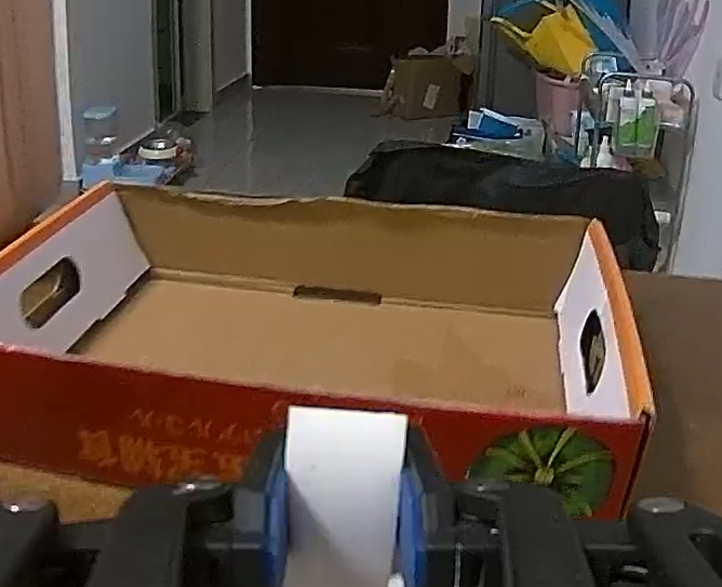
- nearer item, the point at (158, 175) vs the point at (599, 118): The point at (599, 118)
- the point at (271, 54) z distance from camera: 16 feet
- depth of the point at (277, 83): 16 feet
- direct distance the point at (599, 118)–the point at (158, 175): 5 feet
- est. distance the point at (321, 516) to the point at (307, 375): 1 foot
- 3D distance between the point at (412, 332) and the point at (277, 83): 15 feet
